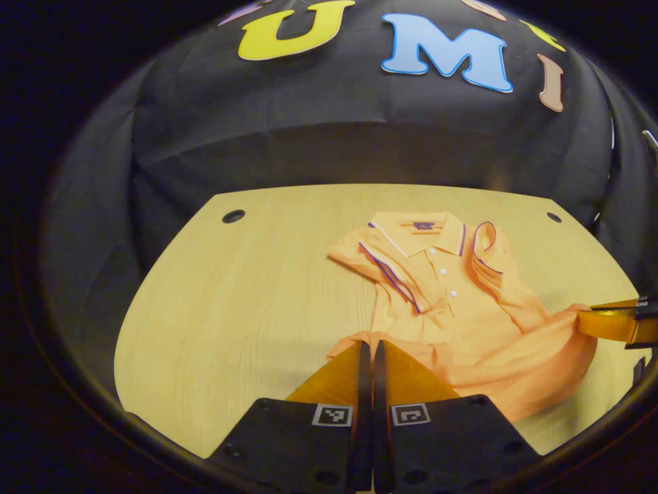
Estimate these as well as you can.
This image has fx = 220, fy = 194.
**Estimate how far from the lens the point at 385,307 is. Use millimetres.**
Its depth is about 245 millimetres.

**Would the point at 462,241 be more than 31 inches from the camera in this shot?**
No.

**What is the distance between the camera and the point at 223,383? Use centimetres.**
Approximately 18.4 centimetres.

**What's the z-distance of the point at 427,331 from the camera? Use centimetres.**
Close to 20.9 centimetres.

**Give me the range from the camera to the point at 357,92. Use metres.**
The point at 357,92 sits about 0.420 metres away.

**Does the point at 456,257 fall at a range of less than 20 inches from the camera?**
Yes.

